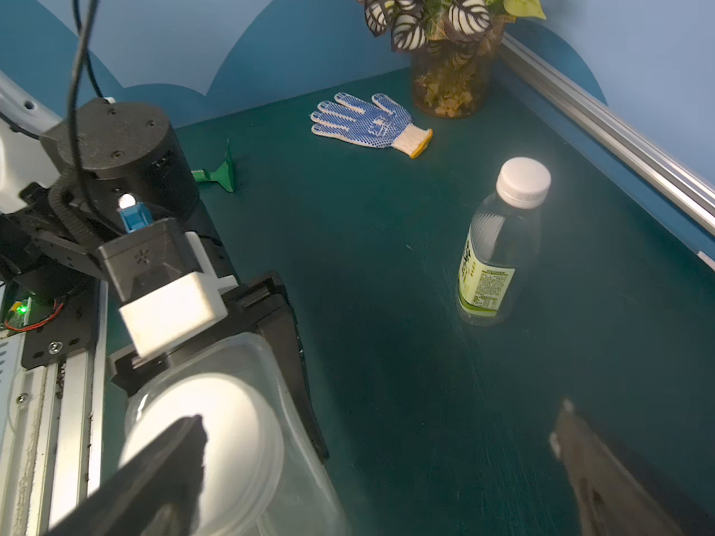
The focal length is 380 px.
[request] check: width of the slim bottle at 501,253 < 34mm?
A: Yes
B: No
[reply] B
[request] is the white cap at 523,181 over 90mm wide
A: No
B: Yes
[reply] A
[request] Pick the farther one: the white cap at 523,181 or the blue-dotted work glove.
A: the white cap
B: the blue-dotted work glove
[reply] B
